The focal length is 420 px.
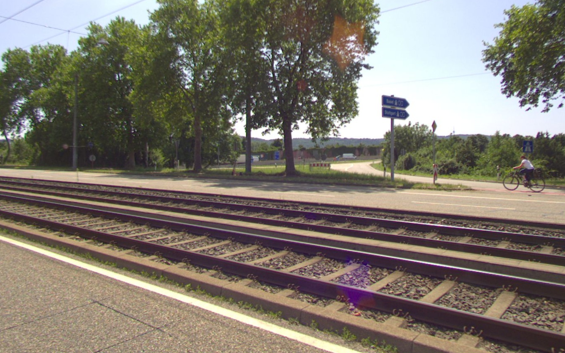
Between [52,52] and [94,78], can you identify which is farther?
[52,52]

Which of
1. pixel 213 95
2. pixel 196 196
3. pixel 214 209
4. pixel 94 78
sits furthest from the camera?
pixel 94 78

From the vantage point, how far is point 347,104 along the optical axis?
111ft

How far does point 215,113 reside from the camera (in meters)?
36.7

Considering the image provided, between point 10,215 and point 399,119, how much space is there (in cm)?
1765

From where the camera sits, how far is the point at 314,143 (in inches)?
1269

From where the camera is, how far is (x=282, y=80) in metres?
30.1

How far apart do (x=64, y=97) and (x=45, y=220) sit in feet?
158

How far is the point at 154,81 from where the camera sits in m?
35.6

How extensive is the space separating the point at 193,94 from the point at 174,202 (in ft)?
87.3

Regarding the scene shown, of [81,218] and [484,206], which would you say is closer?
[81,218]

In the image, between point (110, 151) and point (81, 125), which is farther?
point (110, 151)

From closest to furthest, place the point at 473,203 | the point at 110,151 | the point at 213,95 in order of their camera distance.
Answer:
the point at 473,203, the point at 213,95, the point at 110,151

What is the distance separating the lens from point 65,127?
60267 mm

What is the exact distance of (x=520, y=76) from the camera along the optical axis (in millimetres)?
26305

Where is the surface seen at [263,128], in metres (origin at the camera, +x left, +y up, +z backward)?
(1.25, 3.16, -28.45)

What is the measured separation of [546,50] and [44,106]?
58.0 meters

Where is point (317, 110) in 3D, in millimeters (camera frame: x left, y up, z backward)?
(-2749, 5021, -32845)

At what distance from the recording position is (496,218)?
33.8 feet

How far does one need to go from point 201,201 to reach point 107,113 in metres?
40.3

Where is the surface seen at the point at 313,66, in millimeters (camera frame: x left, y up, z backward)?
(-2160, 7355, -28515)

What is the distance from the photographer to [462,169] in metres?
47.1

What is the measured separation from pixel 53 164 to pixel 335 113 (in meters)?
52.4
